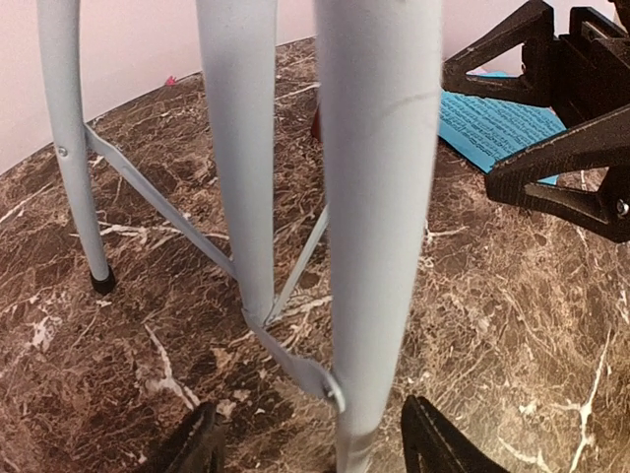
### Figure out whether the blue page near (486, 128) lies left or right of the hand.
right

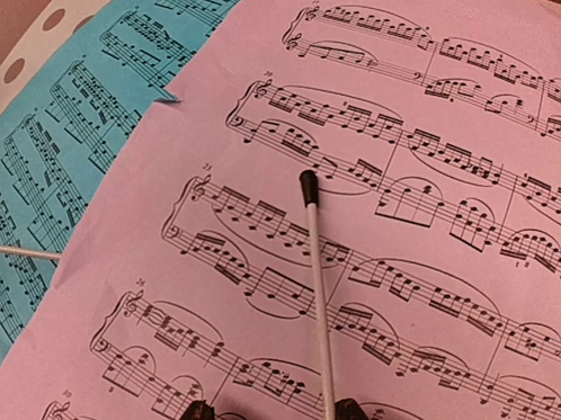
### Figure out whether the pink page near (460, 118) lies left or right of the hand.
right

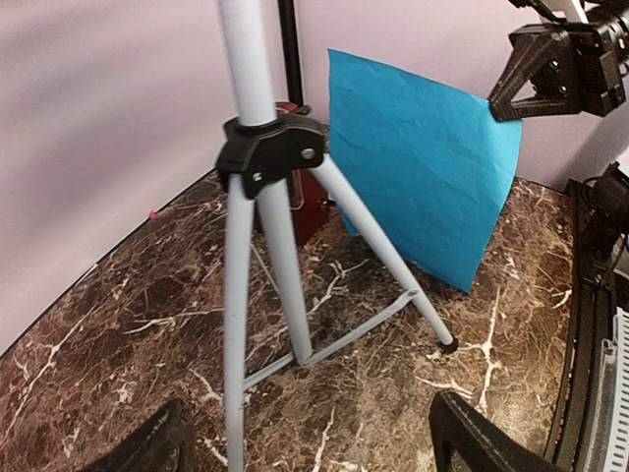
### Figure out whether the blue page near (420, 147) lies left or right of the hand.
right

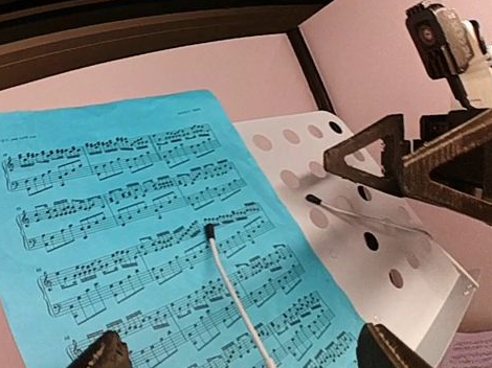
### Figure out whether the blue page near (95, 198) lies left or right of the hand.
left

